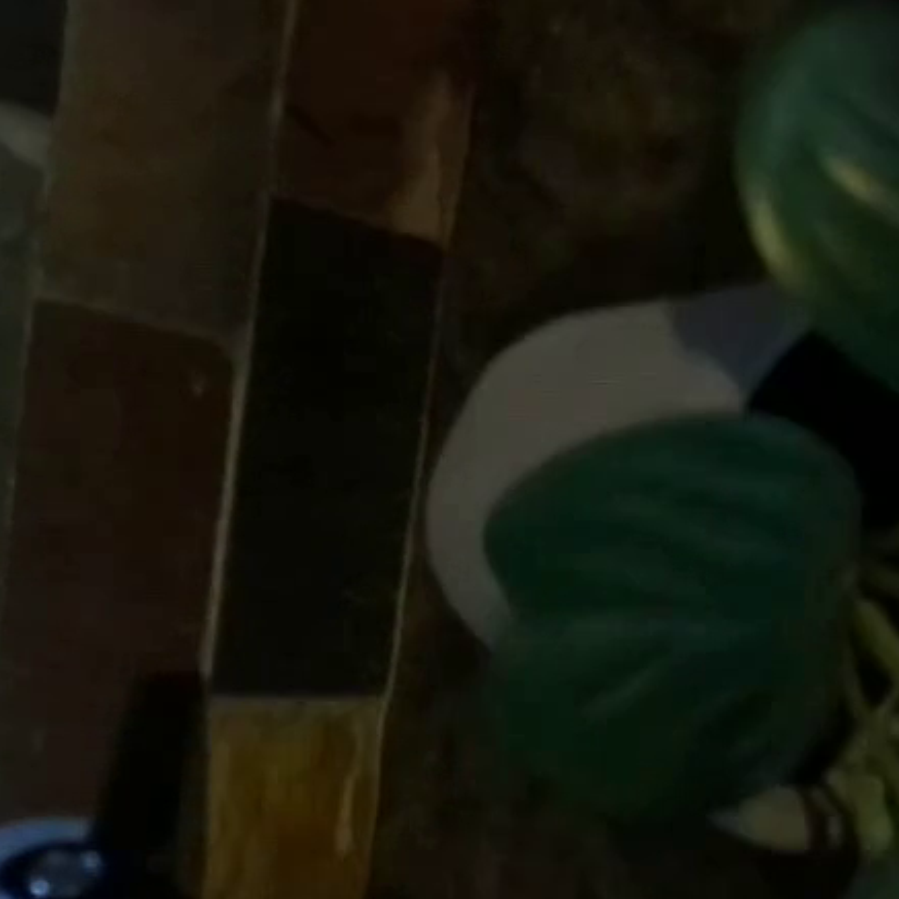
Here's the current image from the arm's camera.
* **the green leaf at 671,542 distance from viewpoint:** 0.17 metres
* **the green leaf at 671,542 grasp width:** 0.04 metres
